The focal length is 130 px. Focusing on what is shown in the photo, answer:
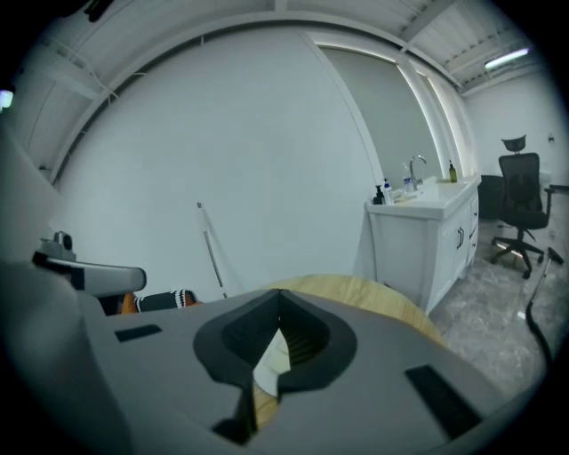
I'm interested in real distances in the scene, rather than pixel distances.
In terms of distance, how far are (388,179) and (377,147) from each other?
28.4 cm

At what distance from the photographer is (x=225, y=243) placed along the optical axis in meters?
0.775

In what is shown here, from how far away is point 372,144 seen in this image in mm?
786

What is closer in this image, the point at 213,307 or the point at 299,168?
the point at 213,307

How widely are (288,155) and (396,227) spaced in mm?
748

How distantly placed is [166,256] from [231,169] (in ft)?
2.441

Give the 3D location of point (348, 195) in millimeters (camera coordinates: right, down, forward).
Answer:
(406, -192, 808)

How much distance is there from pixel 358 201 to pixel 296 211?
42.8 centimetres

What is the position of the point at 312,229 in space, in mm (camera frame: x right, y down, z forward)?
(170, 30, 814)

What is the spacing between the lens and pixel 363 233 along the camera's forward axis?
85.0 centimetres

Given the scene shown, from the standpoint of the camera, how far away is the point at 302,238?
815mm

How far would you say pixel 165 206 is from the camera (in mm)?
704

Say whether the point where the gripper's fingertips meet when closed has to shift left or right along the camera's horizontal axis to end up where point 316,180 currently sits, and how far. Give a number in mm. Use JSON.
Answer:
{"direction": "right", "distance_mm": 195}

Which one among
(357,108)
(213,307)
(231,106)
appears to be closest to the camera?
(213,307)

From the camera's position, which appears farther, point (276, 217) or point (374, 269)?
point (374, 269)

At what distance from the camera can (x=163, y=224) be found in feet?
2.346

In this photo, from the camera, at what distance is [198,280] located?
0.788m

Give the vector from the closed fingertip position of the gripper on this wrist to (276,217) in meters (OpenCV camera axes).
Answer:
(-0.039, -0.098, 0.678)

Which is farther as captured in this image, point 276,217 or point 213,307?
point 276,217

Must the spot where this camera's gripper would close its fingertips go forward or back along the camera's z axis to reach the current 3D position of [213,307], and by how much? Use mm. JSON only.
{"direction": "back", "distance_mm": 42}

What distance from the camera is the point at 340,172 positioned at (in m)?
0.785

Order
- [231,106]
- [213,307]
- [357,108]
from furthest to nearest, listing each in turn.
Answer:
[357,108]
[231,106]
[213,307]

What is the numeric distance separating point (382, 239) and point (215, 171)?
3.721 feet

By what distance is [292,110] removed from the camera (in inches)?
27.76

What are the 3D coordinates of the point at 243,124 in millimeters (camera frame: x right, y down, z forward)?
(-253, -610, 691)

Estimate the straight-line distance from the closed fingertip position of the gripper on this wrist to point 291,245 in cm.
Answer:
71.4

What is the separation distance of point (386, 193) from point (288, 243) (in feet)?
2.209
